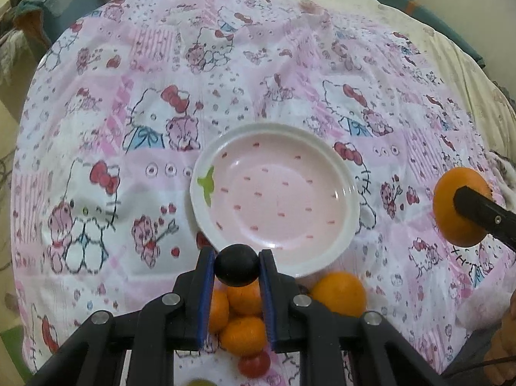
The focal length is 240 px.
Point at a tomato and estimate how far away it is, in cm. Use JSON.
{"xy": [253, 364], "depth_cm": 17.8}
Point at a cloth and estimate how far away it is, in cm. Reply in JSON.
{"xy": [141, 149], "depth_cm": 26.8}
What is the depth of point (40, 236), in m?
0.212
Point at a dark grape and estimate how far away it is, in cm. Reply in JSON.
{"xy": [237, 265], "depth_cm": 11.0}
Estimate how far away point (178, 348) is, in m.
0.065
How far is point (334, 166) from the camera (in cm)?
29.1
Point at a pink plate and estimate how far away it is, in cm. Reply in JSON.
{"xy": [349, 196], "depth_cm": 27.3}
